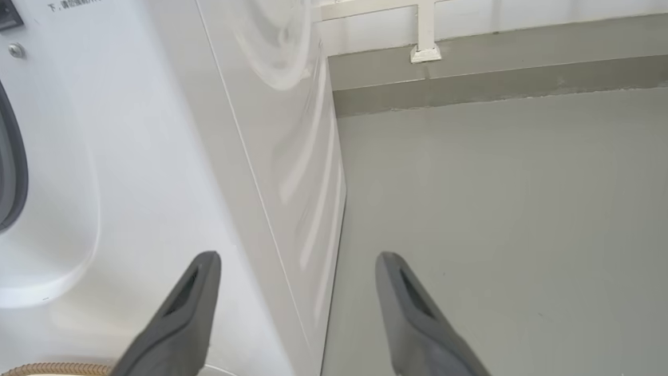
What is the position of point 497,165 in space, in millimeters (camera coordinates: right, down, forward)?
(310, -40, 792)

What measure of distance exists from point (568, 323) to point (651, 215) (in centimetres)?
25.5

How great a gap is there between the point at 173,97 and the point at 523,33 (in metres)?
1.143

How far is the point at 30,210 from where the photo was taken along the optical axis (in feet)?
0.965

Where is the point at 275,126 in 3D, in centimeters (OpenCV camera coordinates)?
(-5.1, -5.3, 34.2)

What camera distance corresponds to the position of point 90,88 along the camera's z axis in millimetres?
198

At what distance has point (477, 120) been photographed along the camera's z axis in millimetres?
934

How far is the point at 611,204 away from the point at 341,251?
43.0 cm

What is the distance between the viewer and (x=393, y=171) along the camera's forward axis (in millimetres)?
827

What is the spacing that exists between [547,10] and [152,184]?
3.947 feet

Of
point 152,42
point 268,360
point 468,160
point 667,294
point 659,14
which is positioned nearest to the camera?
point 152,42

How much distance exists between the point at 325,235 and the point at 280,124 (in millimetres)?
224

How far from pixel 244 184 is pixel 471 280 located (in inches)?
16.74

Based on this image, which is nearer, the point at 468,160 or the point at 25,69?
the point at 25,69

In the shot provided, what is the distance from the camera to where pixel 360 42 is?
3.786ft

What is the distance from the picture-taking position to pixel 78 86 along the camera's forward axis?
0.199m

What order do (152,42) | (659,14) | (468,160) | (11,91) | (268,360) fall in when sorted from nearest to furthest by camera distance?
(152,42) → (11,91) → (268,360) → (468,160) → (659,14)

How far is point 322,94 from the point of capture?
56.8 cm

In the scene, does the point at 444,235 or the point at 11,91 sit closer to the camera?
the point at 11,91

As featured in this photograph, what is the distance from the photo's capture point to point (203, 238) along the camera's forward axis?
0.858 ft

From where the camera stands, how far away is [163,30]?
18.4 centimetres

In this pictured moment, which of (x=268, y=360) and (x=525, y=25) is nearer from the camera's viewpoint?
(x=268, y=360)

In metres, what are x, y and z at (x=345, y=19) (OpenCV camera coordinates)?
(0.032, -0.467, 1.115)
